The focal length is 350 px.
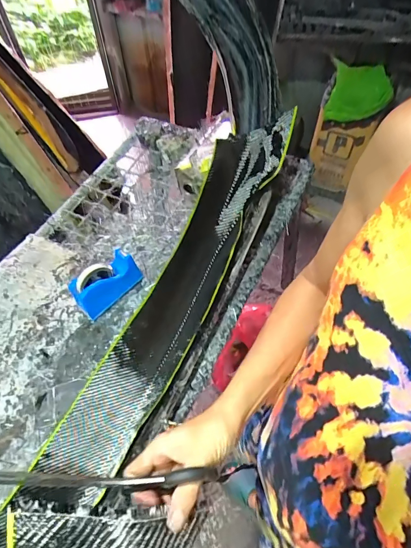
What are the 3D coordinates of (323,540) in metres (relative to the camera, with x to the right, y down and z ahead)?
(0.115, 0.261, 0.338)

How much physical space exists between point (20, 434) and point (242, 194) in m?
0.709

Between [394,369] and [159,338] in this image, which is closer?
[394,369]

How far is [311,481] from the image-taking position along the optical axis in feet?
1.117

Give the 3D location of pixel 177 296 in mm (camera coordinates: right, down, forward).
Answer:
(-62, 49, 765)

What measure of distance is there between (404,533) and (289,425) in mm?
134

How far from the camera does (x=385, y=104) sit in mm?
1643

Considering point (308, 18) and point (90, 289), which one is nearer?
point (90, 289)

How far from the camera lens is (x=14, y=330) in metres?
0.813

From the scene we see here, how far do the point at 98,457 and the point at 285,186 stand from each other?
827 millimetres

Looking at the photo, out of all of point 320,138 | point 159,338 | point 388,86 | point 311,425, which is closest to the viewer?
point 311,425

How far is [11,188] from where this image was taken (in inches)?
62.89

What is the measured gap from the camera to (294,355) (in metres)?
0.426

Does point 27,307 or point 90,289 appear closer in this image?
point 90,289

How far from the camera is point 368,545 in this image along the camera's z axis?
296mm

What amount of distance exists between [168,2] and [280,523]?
66.10 inches

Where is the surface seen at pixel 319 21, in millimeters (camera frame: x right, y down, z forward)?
(444, -989, 1354)

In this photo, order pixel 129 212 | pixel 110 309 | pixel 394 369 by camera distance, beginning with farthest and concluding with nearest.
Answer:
pixel 129 212 → pixel 110 309 → pixel 394 369

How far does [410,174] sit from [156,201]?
839 millimetres

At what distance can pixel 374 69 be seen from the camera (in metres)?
1.573

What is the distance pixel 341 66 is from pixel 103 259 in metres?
1.434

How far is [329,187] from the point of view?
2058 millimetres

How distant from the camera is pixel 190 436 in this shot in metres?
0.361
